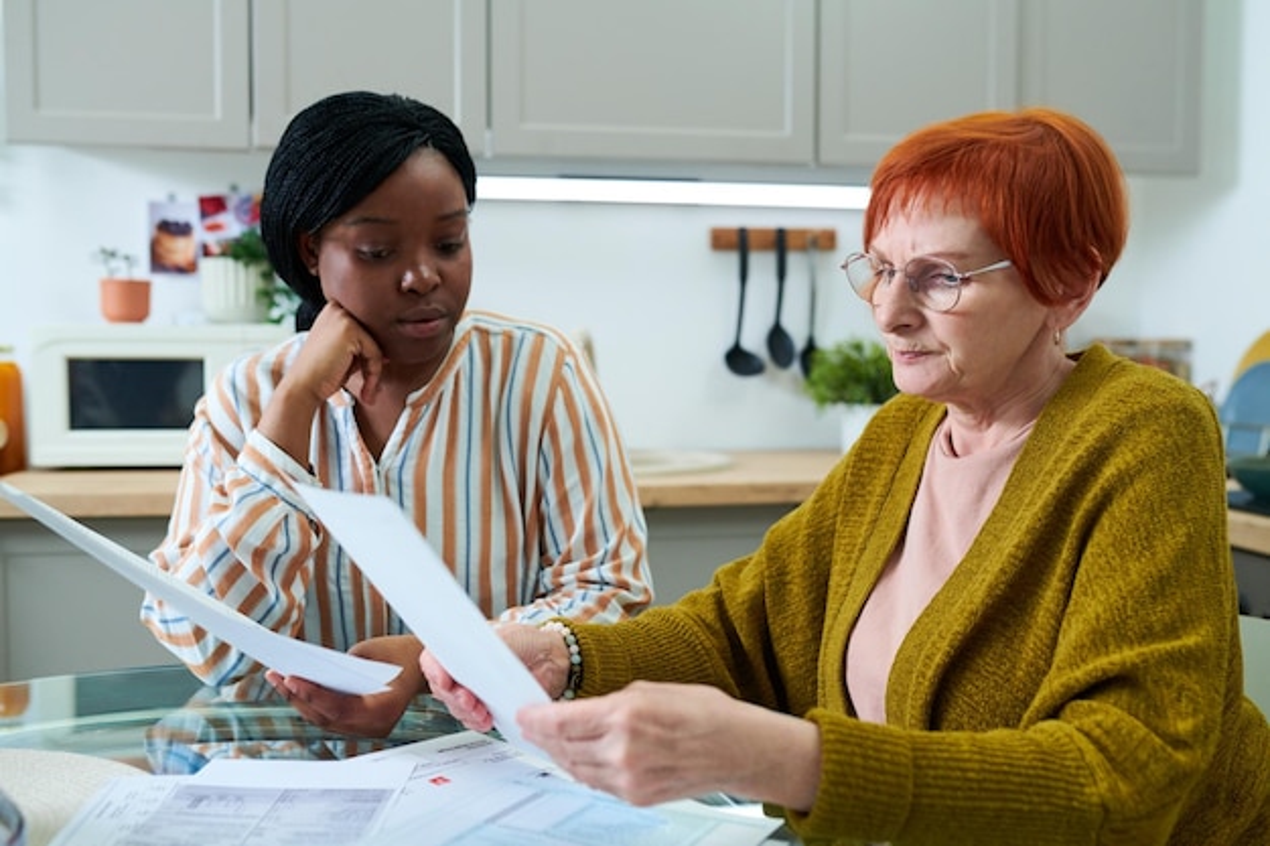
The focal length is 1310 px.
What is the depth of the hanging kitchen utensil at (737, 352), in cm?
314.8
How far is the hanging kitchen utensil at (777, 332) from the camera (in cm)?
315.8
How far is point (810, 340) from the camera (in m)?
3.172
